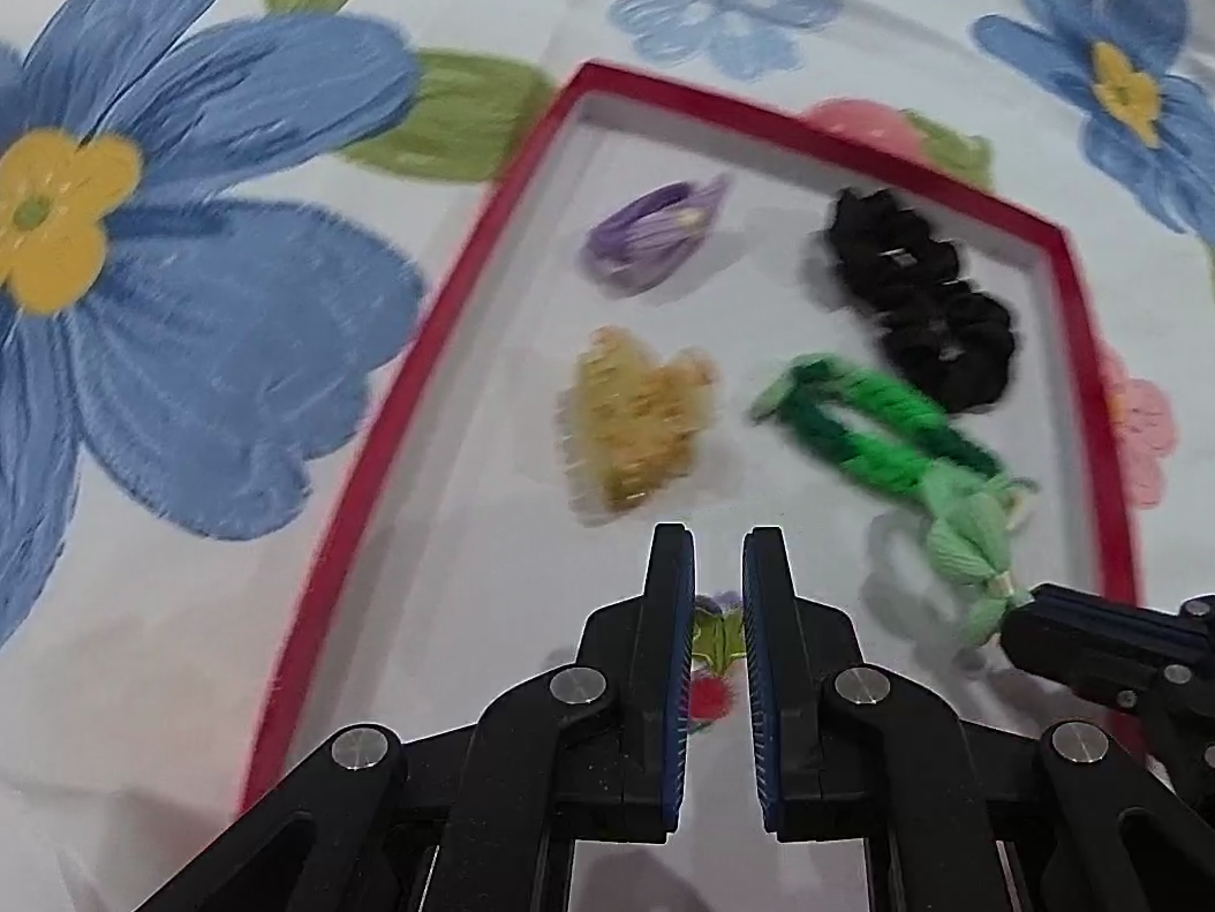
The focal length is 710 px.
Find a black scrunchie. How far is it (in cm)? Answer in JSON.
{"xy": [949, 340], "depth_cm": 23.6}
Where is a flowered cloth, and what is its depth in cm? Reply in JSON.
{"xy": [160, 142], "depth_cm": 17.2}
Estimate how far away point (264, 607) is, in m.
0.13
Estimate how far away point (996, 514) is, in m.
0.17
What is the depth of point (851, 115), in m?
0.29
